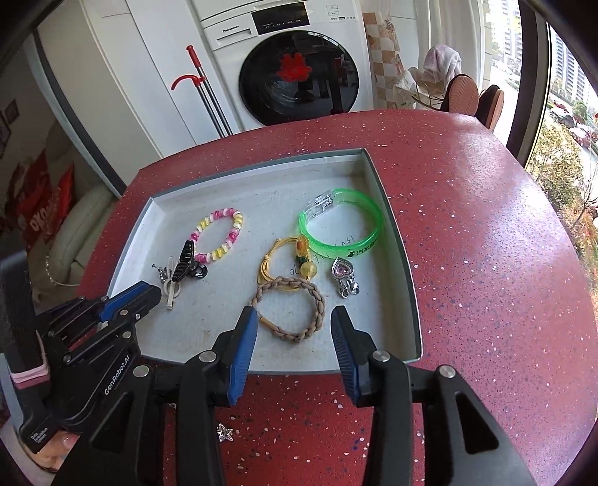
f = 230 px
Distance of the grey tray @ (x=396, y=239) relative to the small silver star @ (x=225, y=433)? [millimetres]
Around 195 millimetres.

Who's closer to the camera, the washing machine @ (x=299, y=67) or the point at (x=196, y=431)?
I'd say the point at (x=196, y=431).

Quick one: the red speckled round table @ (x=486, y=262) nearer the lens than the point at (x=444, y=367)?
Nope.

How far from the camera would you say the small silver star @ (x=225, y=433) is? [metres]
That's 0.130 metres.

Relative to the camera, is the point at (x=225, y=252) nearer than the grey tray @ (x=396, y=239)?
Nope.

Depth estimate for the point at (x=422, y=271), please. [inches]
Roughly 6.7 inches.

